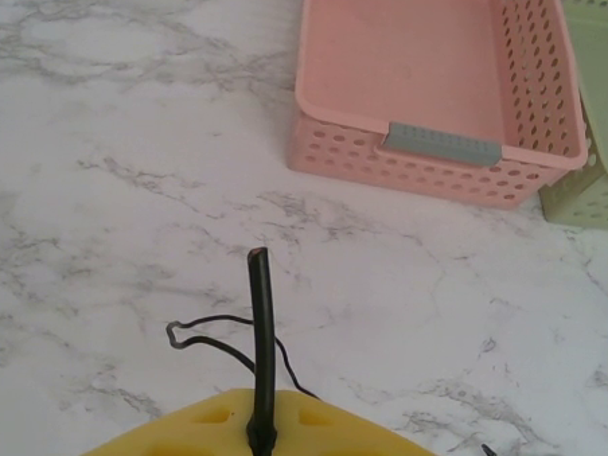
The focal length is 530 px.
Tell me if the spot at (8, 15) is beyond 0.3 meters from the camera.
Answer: Yep
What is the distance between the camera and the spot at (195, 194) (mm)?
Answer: That's 398 millimeters.
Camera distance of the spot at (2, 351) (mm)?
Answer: The spot at (2, 351) sits about 312 millimeters away.
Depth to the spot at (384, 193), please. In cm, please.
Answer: Close to 43.5 centimeters.
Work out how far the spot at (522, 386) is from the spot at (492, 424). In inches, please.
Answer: Approximately 1.5 inches.
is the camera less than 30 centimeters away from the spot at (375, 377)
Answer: Nope
